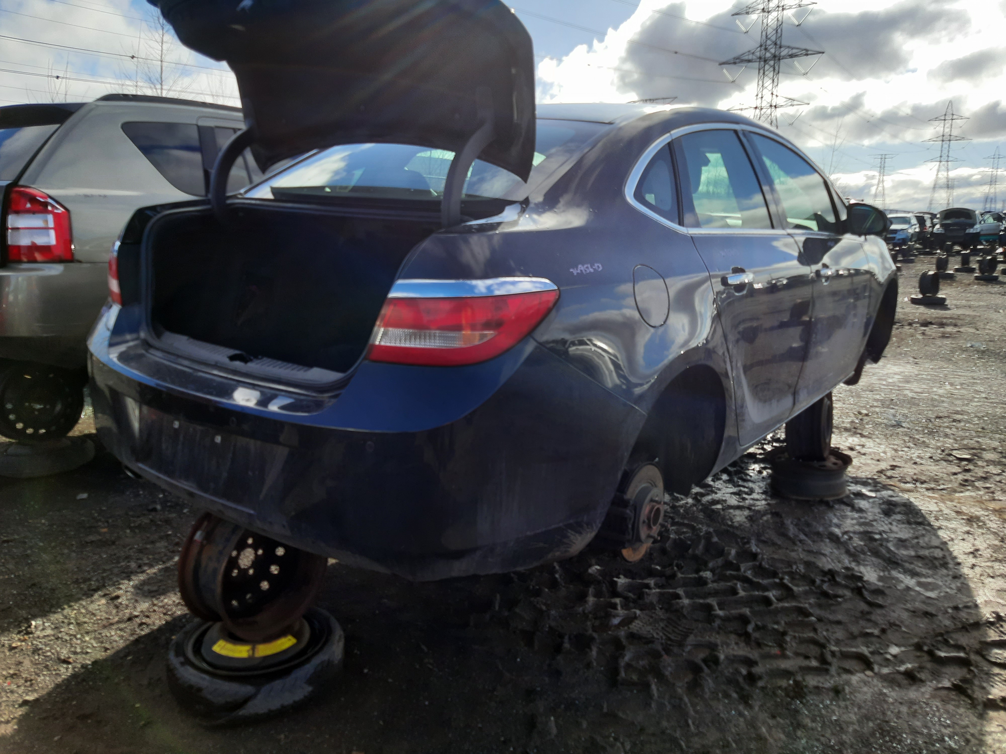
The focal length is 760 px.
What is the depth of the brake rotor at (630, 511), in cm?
236.2
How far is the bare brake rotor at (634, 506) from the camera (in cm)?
236.2
